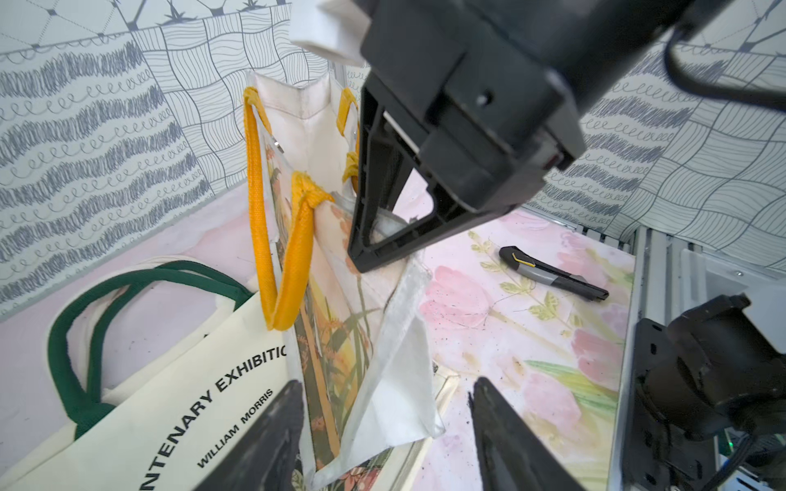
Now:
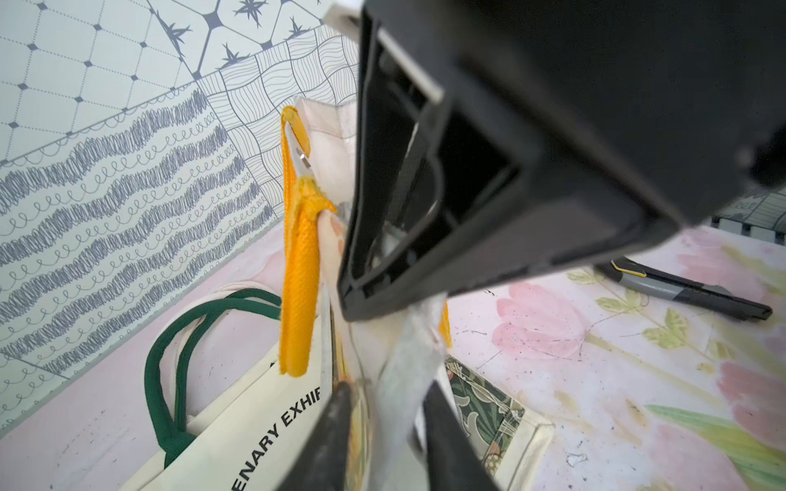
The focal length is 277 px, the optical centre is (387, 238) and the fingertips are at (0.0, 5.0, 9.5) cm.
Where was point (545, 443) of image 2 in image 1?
[451, 391]
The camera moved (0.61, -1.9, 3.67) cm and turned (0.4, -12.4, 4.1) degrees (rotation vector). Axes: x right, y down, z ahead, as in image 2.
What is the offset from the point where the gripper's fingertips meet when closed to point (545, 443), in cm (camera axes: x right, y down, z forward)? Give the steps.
Match in image 1: (451, 391)
Lens distortion: small
With the camera's turn undone = (451, 391) rotated by (-0.4, 12.4, -4.1) degrees = (531, 399)
Disparity in y = 399 − 443 = -44 px
Pixels from centre = 399 − 238 = 161 px
Depth = (focal length × move down − pixels from centre × move ahead) ÷ disparity = (277 × (-1.9) − 161 × 3.67) ÷ (-44) = (-526.3 − 590.87) ÷ (-44) = -1117.17 ÷ (-44) = 25.4 cm
Right of the camera ≈ 14.5 cm
Down from the camera ≈ 17.7 cm
From the fingertips = (right, down, depth) − fingertips = (14.5, 17.7, 25.4) − (0.0, 5.0, 9.5) = (14.5, 12.7, 15.9) cm
If I closed now, would that point be between the fingertips? no
